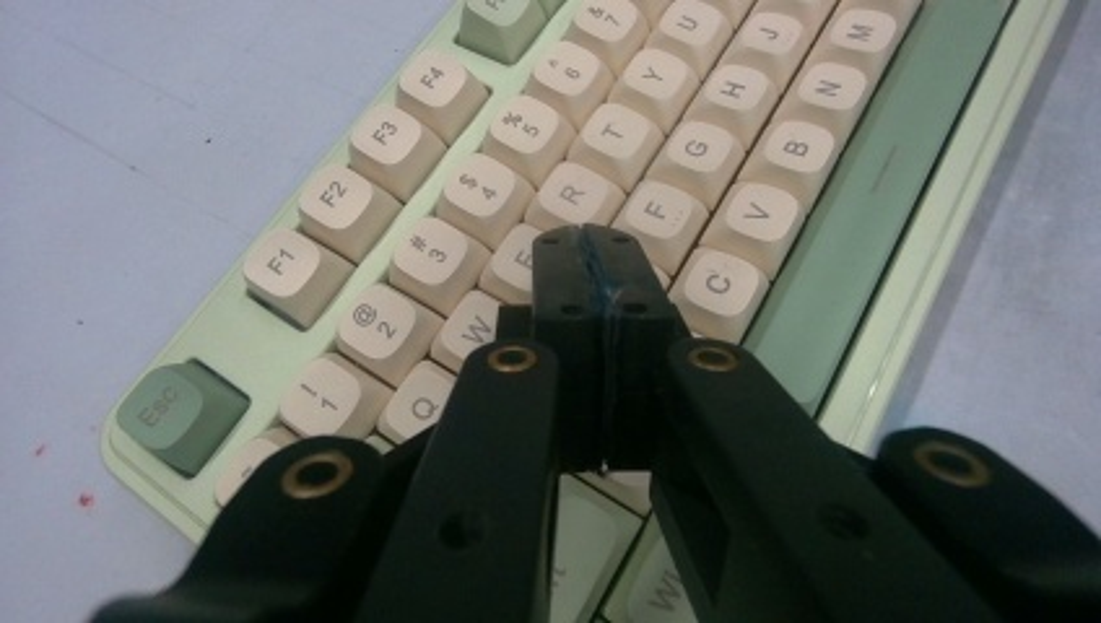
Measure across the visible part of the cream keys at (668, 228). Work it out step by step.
Real size ≈ 1.6 cm
Opposite edges: (630, 202), (690, 243)
Apparent size = √((690 - 630)² + (243 - 202)²) = 73 px
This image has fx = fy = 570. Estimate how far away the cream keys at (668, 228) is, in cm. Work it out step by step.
Distance = focal length × real size / apparent size = 570 × 1.6 / 73 = 12.5 cm
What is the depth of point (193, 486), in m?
0.116
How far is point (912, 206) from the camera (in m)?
0.127
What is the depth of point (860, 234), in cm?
11.6
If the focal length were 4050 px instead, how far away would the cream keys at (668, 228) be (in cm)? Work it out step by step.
Distance = focal length × real size / apparent size = 4050 × 1.6 / 73 = 88.8 cm
